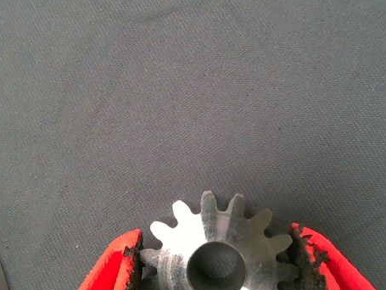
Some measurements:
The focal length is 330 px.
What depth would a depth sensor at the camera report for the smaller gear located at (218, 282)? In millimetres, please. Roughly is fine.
89
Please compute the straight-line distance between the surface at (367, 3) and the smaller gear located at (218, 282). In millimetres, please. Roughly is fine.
104
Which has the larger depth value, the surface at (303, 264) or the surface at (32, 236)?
surface at (32, 236)
